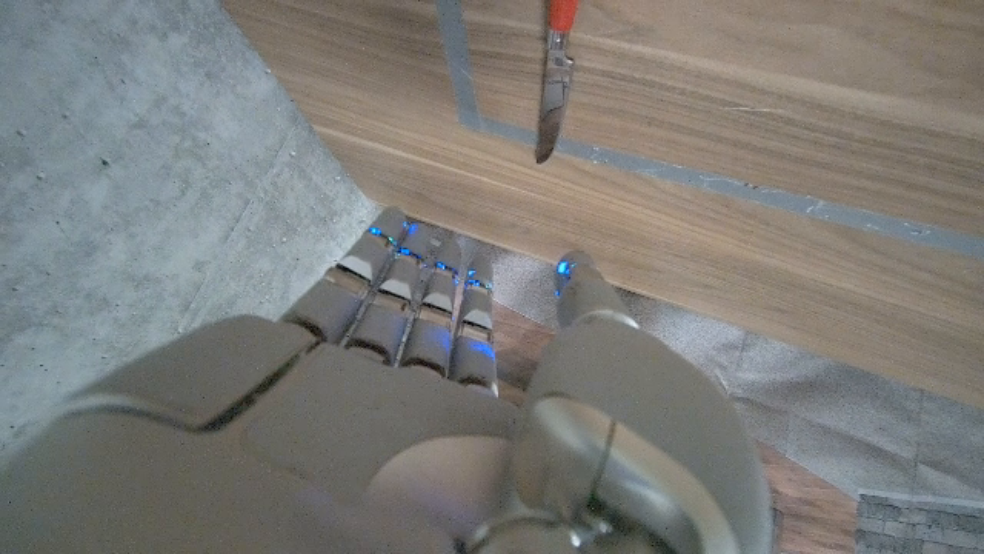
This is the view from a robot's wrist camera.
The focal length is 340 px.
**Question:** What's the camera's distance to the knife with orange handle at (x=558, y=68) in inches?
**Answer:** 8.8 in

